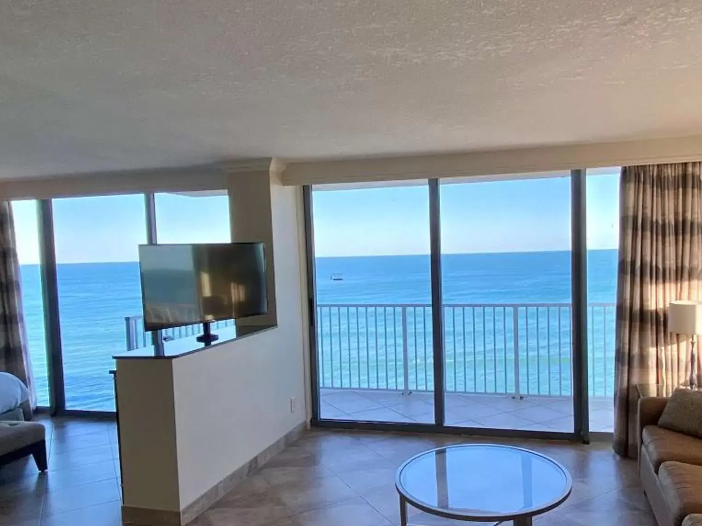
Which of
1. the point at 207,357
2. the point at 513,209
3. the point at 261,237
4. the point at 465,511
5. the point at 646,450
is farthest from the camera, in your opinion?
the point at 513,209

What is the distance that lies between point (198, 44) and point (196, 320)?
2.13m

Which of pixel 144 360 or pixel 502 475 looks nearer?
pixel 502 475

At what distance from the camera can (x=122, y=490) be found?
11.8 feet

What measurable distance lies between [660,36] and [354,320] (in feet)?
15.5

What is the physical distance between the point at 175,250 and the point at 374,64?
206 centimetres

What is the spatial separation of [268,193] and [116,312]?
3.85 meters

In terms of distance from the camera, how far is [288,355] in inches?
191

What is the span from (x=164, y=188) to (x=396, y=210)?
201 centimetres

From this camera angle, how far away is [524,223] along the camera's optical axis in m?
5.30

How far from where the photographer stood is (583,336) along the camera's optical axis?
169 inches

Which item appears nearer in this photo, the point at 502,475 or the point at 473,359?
the point at 502,475

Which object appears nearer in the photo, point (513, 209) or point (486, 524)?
point (486, 524)

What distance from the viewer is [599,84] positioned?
2513 millimetres

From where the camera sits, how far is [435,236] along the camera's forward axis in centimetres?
470

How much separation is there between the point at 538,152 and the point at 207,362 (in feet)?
8.83

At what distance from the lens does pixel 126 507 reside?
3.55m

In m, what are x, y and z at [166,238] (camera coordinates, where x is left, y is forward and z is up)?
(1.77, 6.07, 0.22)

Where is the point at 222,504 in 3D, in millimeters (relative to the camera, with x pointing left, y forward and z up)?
(776, 3723, -1522)

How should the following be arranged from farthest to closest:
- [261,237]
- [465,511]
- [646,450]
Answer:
[261,237], [646,450], [465,511]

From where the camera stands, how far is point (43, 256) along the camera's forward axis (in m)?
6.18

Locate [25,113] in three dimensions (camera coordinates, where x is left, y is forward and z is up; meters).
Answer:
(1.55, 3.11, 0.72)

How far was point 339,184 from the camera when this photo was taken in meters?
4.74
